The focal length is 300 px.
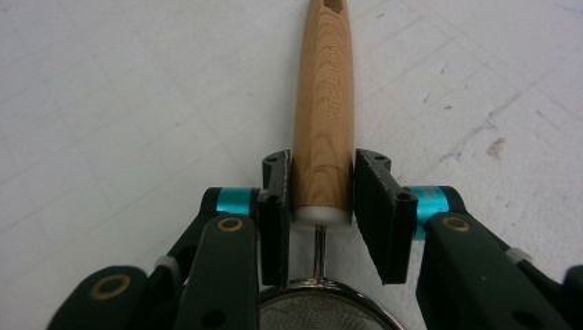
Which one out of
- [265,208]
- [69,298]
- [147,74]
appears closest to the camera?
[69,298]

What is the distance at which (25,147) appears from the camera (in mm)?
128

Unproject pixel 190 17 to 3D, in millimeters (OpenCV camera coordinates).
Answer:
(-51, -75, 152)

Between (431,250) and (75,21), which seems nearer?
(431,250)

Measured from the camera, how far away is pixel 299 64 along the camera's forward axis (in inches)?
5.42

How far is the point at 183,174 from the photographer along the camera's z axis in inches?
4.83

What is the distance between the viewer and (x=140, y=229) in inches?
4.47

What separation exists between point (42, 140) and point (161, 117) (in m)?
0.051

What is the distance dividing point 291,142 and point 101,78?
0.312 ft

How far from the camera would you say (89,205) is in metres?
0.117

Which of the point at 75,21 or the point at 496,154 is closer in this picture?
the point at 496,154

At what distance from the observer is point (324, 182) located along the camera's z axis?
9.1cm

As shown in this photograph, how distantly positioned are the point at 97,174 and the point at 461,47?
0.176 meters

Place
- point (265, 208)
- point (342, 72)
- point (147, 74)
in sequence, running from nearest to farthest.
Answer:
point (265, 208) < point (342, 72) < point (147, 74)

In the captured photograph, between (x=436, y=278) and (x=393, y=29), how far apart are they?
12.9 cm

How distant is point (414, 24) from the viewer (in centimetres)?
15.3

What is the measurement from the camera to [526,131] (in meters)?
0.128

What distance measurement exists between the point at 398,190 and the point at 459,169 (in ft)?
0.211

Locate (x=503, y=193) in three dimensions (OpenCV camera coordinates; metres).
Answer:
(0.083, 0.011, 0.117)

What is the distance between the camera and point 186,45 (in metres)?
0.147

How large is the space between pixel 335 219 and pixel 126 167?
9.0 centimetres

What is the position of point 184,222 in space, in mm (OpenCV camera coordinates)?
(-41, 22, 114)

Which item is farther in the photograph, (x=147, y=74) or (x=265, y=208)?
(x=147, y=74)
